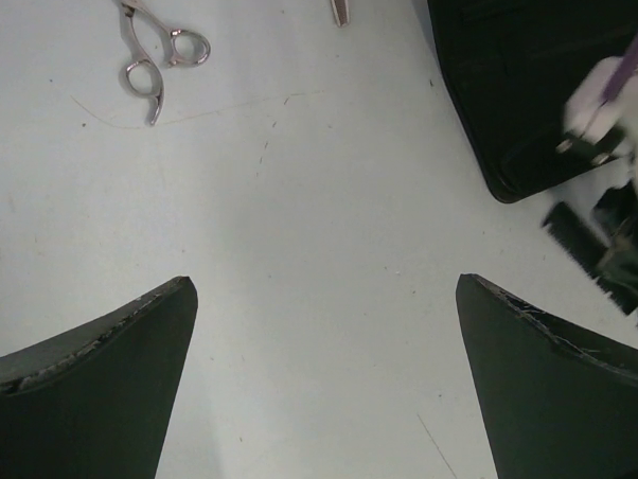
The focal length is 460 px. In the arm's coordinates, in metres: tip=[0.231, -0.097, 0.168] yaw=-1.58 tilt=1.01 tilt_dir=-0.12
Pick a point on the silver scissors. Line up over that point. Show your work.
Silver scissors: pixel (130, 4)
Going straight down, the gripper lands at: (283, 286)
Offset right in the picture ≈ -0.105 m
Offset up in the picture ≈ 0.187 m
Picture right, in the arm's axes = (cos(yaw), sin(yaw)) = (cos(-1.58), sin(-1.58)) = (-0.009, -1.000)
Picture up, in the arm's axes = (-sin(yaw), cos(yaw)) = (1.000, -0.009)
Move = offset right · picture right + offset up · picture up = -0.105 · (-0.009, -1.000) + 0.187 · (1.000, -0.009) = (0.188, 0.103) m
New position = tip + move = (0.231, -0.097) + (0.188, 0.103) = (0.419, 0.006) m
Length of the move = √(0.188² + 0.103²) = 0.214 m
Lined up before moving (within 0.02 m)? 0.214 ≥ 0.02, so no
